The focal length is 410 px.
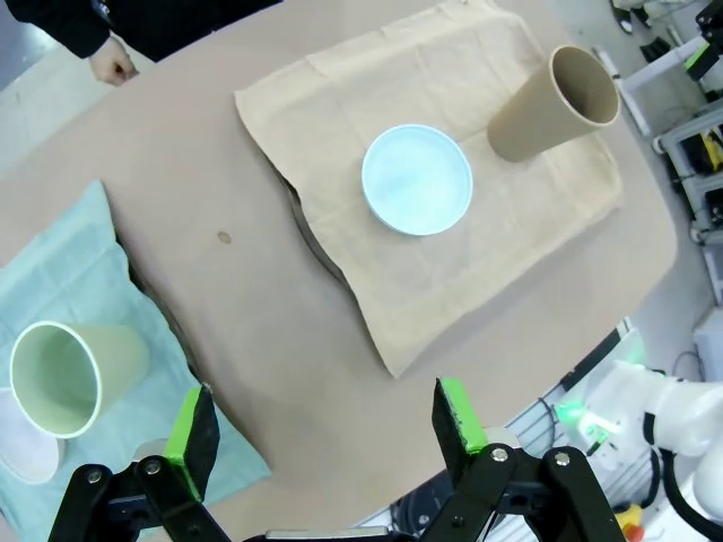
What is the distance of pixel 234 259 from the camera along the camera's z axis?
418 mm

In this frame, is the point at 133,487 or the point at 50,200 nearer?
the point at 133,487

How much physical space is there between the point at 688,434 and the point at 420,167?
0.513m

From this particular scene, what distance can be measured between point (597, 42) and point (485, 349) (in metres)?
1.959

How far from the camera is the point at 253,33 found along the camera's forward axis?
1.410 feet

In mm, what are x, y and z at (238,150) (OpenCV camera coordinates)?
(-125, -141, 423)

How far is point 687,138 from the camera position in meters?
1.424

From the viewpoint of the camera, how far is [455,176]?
1.306 feet

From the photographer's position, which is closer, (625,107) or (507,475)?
(507,475)

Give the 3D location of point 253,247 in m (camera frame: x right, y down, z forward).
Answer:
(-0.104, -0.033, 0.422)

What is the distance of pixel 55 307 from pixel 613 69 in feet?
7.354

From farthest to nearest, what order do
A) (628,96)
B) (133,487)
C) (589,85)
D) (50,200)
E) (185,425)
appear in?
(628,96) → (50,200) → (589,85) → (185,425) → (133,487)

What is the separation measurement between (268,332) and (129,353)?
14.5cm

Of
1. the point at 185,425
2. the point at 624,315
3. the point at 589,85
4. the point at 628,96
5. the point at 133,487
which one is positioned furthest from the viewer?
the point at 628,96

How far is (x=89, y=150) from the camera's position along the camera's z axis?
39.7 cm

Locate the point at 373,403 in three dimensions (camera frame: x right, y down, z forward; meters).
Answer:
(0.022, 0.136, 0.434)

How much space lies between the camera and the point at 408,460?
0.437m

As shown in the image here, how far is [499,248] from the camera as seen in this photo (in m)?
0.452

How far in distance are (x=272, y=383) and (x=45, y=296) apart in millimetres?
281

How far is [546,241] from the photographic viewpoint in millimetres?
451

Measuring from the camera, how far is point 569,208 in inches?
18.34

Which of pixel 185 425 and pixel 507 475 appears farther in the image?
pixel 185 425

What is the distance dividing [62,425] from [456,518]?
0.307m
